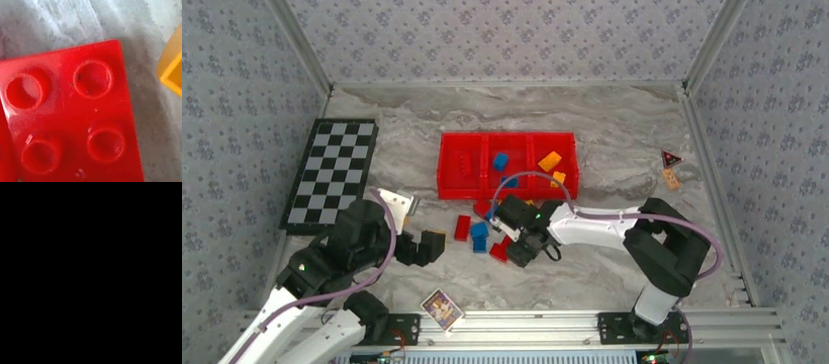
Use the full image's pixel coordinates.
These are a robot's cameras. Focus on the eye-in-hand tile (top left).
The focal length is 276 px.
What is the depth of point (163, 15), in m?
0.082
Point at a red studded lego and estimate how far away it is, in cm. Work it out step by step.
Location: (79, 149)
Edges: (21, 171), (138, 149)
Size in the image = √((138 − 21)² + (171 − 149)²) = 119 px
Real size ≈ 3.0 cm
Distance = focal length × real size ÷ size in the image = 276 × 3.0 ÷ 119 = 7.0 cm
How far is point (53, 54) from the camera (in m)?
0.066
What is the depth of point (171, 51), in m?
0.070
